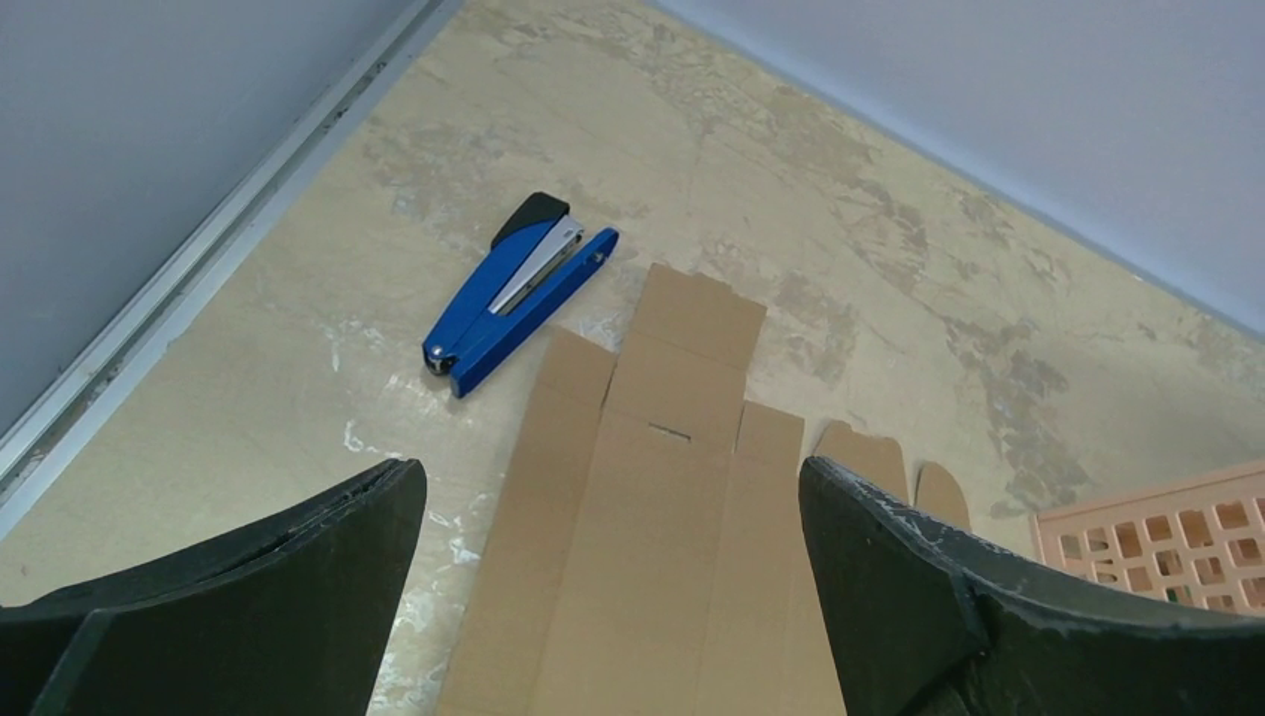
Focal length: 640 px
Q1. Pulling the peach perforated file organizer at 1165,543 to centre it in the picture: is the trailing edge its right or left side?
A1. right

Q2. Hooking the peach perforated file organizer at 1165,543 and towing it rightward across the picture would take it which way, away from the centre or toward the centre?
A2. away from the centre

